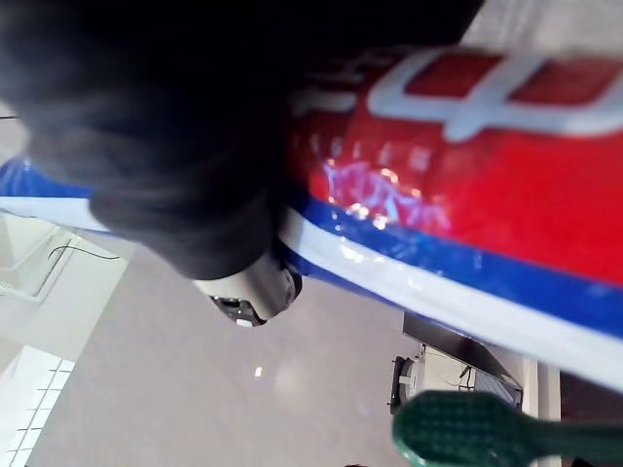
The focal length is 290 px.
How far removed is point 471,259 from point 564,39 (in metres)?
0.40

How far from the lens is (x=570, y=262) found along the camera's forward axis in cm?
4.3

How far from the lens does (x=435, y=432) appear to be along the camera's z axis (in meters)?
0.06

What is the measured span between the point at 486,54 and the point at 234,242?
6.1 cm

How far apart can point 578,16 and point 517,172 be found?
390 mm

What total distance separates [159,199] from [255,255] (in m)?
0.03

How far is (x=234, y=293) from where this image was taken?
0.08 m

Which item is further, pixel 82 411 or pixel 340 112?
pixel 82 411

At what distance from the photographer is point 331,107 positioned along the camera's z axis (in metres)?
0.06

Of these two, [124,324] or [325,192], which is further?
[124,324]

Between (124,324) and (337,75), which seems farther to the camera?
(124,324)

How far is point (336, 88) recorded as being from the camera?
6.0 cm

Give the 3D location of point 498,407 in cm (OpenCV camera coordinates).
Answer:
(4.0, 3.4, 6.0)

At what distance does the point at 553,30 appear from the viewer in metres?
0.29

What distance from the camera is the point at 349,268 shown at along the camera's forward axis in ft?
0.22

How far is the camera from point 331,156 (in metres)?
0.06

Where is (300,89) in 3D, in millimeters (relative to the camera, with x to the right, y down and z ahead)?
(-1, -33, 63)

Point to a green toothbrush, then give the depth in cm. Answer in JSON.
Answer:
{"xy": [466, 428], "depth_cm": 5.9}
